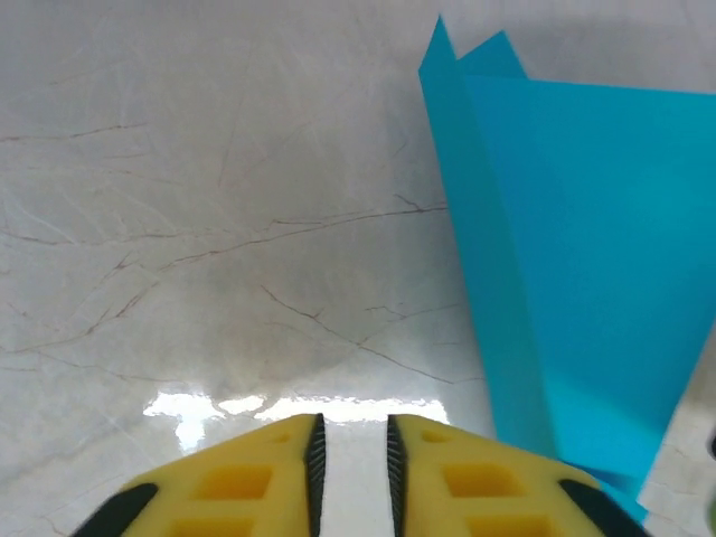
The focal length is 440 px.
Operator: Tell me whether the jaws would still fall short of the blue paper at (x=580, y=187) once pushed 18 mm along their axis. Write 1 for yes and 0 for no.
Robot: 1
Operator: How far should you strafe to line up with the blue paper at (x=580, y=187)?
Robot: Approximately 57 mm right.
Operator: Teleop check: in the wrist view, should I jog up or down to line up with the blue paper at (x=580, y=187), and how far?
Robot: 43 mm up relative to the gripper axis.
